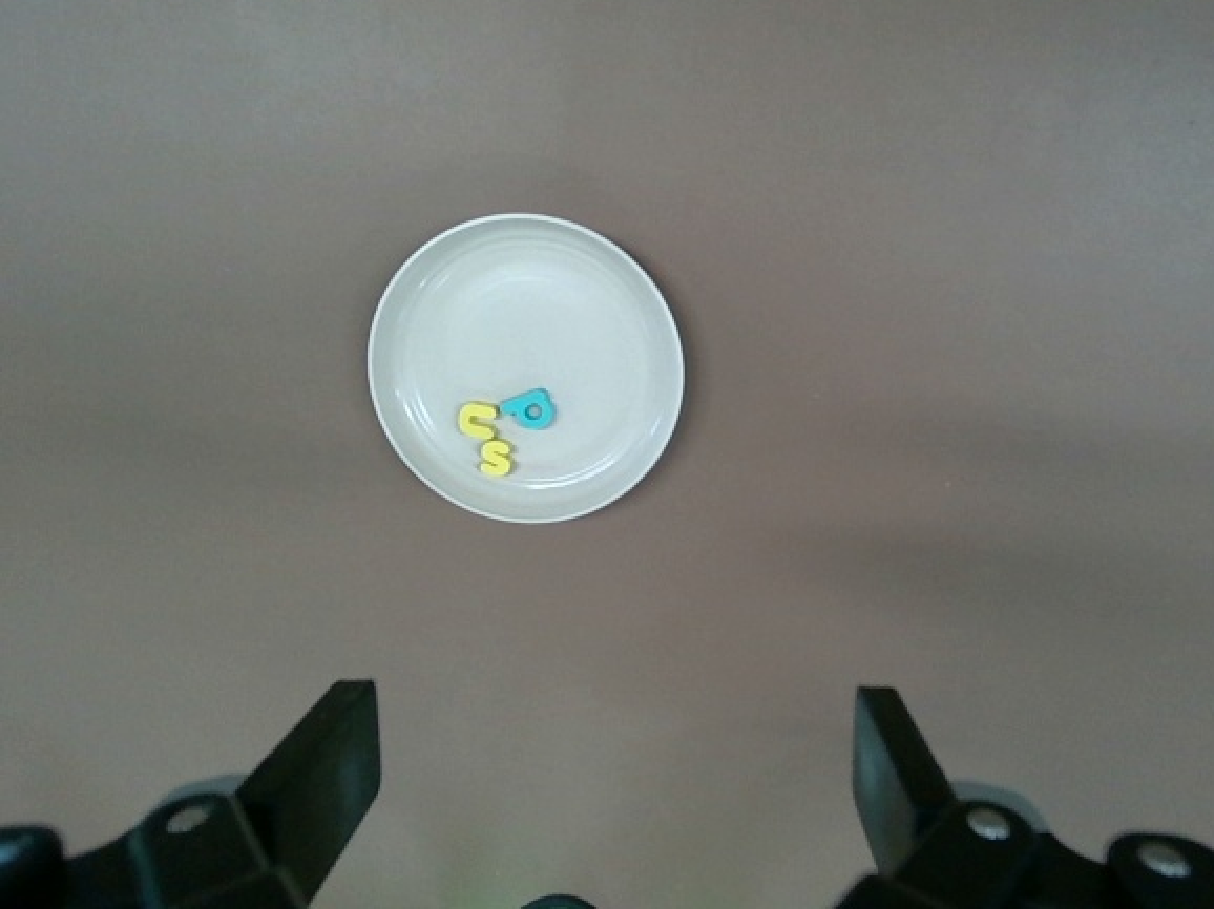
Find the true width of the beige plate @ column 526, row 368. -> It measures about 0.199 meters.
